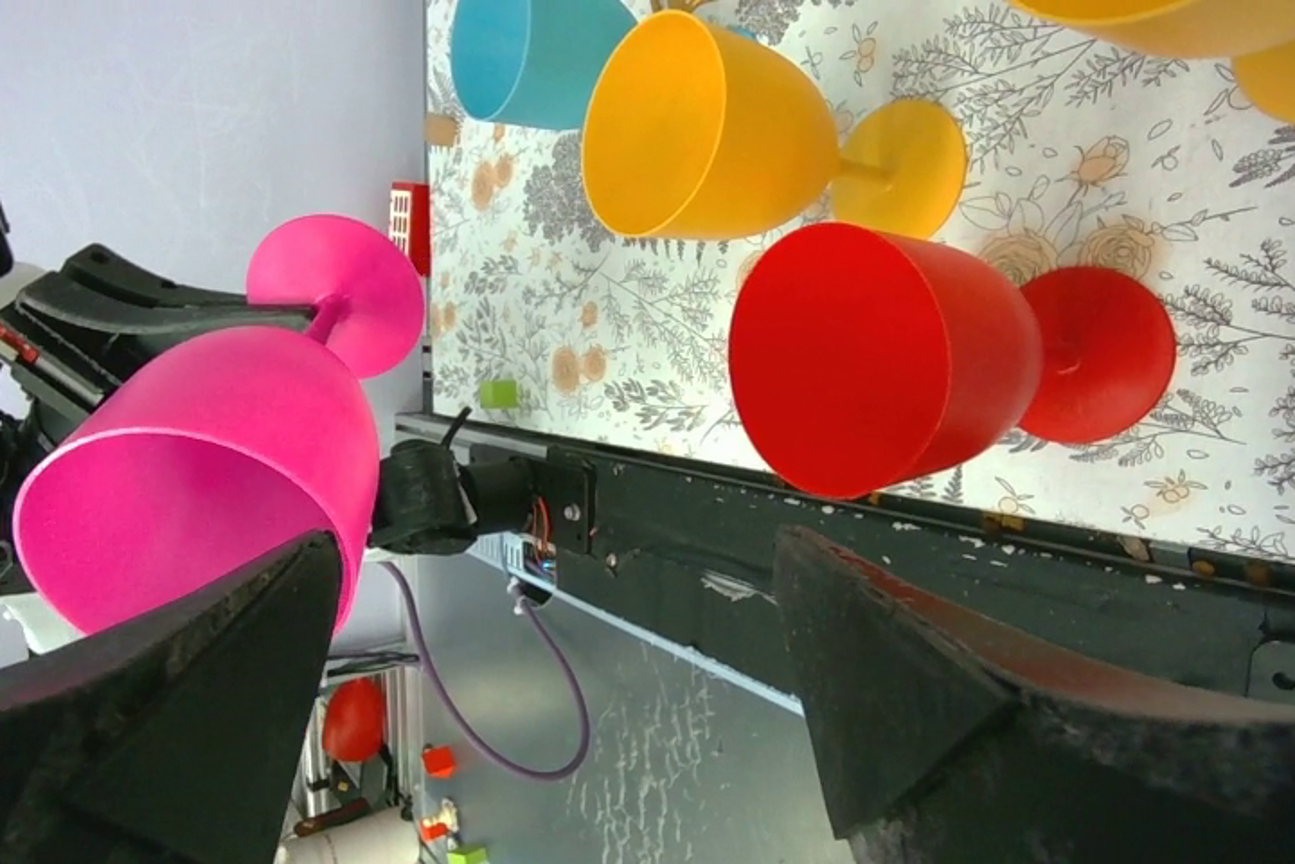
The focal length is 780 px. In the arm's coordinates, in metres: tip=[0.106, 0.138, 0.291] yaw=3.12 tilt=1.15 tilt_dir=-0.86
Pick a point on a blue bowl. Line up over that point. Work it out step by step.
Blue bowl: at (533, 45)
Spot straight below the gripper: (1164, 429)
Error right in the image ~ -0.208 m
Error up in the image ~ 0.176 m
Image right, in the arm's axes = (cos(yaw), sin(yaw)) = (cos(3.12), sin(3.12)) = (-1.000, 0.022)
Image up, in the arm's axes = (-sin(yaw), cos(yaw)) = (-0.022, -1.000)
Move = error right * image right + error up * image up = -0.208 * (-1.000, 0.022) + 0.176 * (-0.022, -1.000) = (0.204, -0.181) m
New position = tip + move = (0.106, 0.138) + (0.204, -0.181) = (0.310, -0.043) m
Length of the move = sqrt(0.204**2 + (-0.181)**2) = 0.273 m
Already lined up (within 0.02 m)? 0.273 >= 0.02, so no
